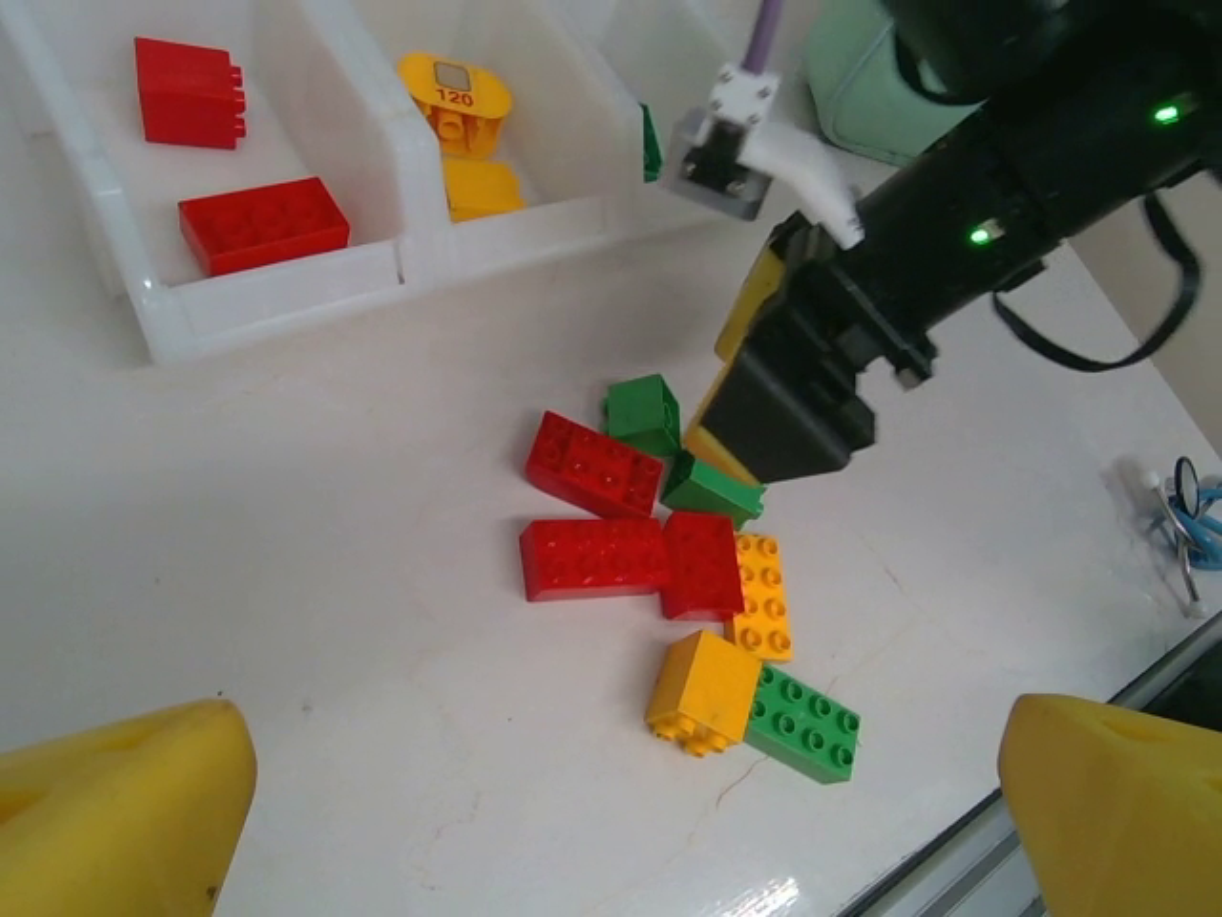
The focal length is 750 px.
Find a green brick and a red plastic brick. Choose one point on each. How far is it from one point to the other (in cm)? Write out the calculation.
Green brick: pixel (799, 726), depth ≈ 33.5 cm
Red plastic brick: pixel (270, 224), depth ≈ 32.7 cm
Offset across the image ≈ 32.3 cm
Depth offset = 33.5 - 32.7 = 0.8 cm
Total distance = sqrt(offset across the image^2 + depth offset^2) = sqrt(32.3^2 + 0.8^2) = 32.3 cm
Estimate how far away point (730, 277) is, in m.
0.478
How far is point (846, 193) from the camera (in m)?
0.266
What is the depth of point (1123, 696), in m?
0.458
